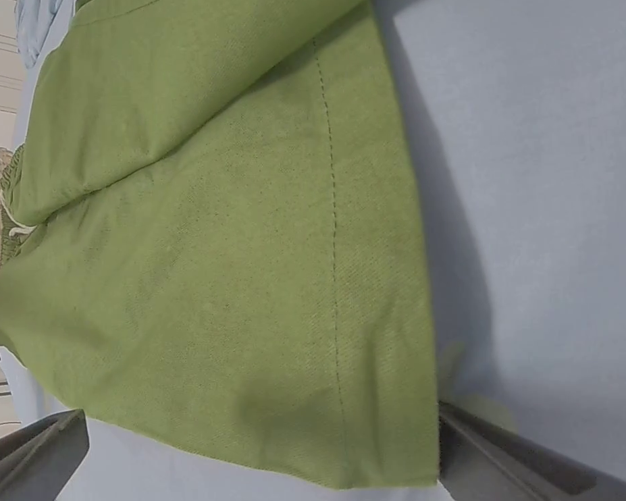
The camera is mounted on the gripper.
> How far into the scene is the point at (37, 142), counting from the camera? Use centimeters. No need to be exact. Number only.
20
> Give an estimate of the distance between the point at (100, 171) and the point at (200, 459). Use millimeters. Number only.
159
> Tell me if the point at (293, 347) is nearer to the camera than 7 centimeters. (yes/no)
No
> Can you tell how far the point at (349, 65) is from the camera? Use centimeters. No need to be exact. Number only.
8
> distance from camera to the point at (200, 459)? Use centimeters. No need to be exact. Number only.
12
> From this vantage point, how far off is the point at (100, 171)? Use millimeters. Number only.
171
